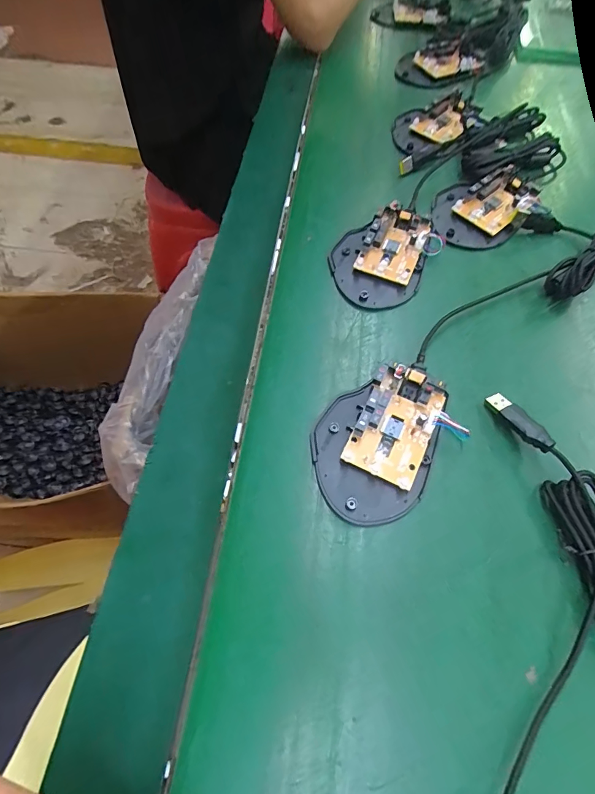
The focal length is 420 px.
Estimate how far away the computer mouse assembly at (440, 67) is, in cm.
47.2
